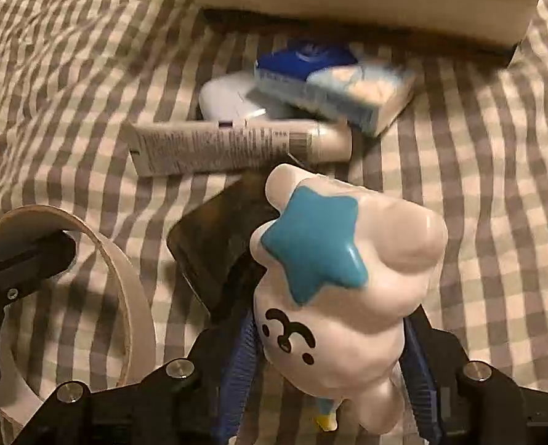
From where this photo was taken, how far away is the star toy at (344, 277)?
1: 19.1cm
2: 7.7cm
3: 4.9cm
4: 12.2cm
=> 2: 7.7cm
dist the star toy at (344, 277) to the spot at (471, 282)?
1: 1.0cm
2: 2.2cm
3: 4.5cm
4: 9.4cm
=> 4: 9.4cm
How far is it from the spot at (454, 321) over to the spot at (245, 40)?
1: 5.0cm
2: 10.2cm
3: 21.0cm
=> 3: 21.0cm
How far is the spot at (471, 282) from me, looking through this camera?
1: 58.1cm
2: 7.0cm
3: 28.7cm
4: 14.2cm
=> 4: 14.2cm
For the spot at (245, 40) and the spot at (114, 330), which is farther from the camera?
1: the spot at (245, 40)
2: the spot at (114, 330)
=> 1: the spot at (245, 40)
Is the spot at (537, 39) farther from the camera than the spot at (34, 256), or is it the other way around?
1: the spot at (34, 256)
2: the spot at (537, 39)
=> 2: the spot at (537, 39)
